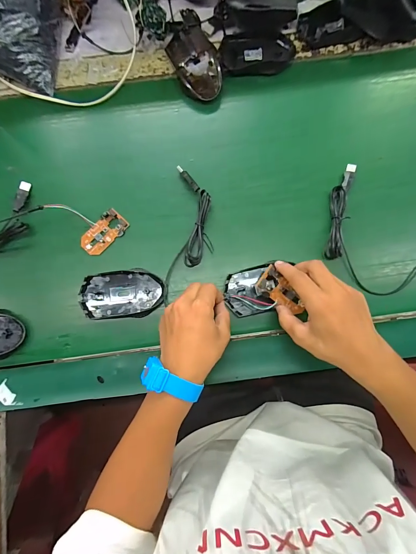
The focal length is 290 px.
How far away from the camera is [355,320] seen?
12.01 inches

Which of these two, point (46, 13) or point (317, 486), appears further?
point (46, 13)

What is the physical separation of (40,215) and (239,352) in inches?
13.89

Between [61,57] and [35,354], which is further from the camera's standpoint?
[61,57]

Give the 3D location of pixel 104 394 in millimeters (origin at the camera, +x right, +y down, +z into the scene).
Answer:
(-137, 154, 385)

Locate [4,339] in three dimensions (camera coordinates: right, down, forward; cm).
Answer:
(-27.4, 8.5, 39.4)

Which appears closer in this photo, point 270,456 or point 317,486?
point 317,486

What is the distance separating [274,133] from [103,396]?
0.453 m

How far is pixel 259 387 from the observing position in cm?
56.2

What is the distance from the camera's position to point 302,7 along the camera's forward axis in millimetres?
472

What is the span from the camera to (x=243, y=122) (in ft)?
1.493

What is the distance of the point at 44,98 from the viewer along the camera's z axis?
44.5cm

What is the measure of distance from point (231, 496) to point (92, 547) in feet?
0.471

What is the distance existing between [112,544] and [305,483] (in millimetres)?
216

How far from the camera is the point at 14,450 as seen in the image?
443mm

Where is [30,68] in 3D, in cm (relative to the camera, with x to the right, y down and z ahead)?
(-25.9, -30.4, 42.6)

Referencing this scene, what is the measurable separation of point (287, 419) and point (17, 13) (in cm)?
71.6

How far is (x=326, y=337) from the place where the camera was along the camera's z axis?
1.004ft

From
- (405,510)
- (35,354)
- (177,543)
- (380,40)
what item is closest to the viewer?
(405,510)

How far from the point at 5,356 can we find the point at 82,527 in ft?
0.744

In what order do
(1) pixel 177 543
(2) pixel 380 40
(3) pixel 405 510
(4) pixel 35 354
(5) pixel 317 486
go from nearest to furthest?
(3) pixel 405 510
(1) pixel 177 543
(5) pixel 317 486
(4) pixel 35 354
(2) pixel 380 40

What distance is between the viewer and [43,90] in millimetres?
441

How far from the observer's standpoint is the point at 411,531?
9.61 inches
